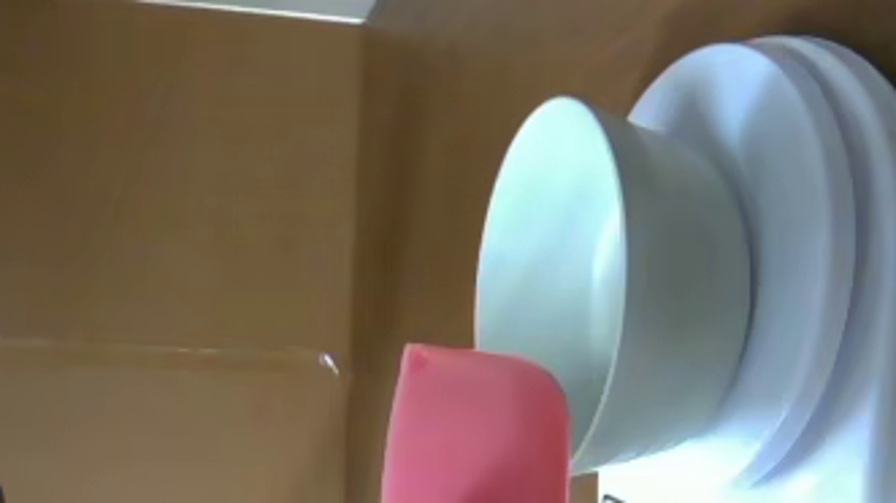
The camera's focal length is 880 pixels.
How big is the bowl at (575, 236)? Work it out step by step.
Actual size ≈ 9.8 cm
Edge pixels: (577, 472), (645, 130)
Size in the image = √((645 − 577)² + (472 − 130)²) = 349 px
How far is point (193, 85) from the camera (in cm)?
105.2
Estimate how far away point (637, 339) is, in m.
0.226
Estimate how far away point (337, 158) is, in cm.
108.7
